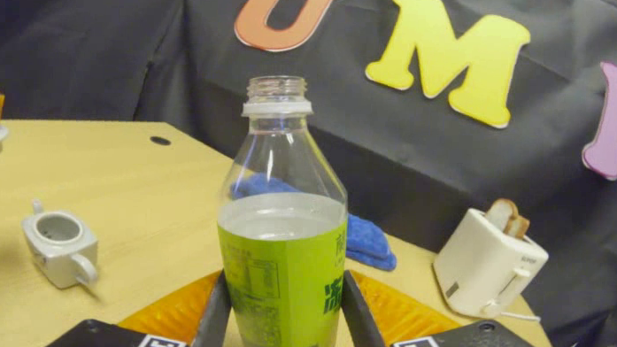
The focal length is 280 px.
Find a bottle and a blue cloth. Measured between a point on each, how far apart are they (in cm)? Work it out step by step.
Bottle: at (282, 214), depth ~ 10.5 cm
Blue cloth: at (369, 250), depth ~ 45.8 cm
Difference across the image ~ 22.1 cm
Depth difference = 45.8 - 10.5 = 35.3 cm
Straight-line distance = sqrt(difference across the image**2 + depth difference**2) = sqrt(22.1**2 + 35.3**2) = 41.6 cm
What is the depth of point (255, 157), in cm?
11.6
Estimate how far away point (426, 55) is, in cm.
58.5
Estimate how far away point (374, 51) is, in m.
0.644
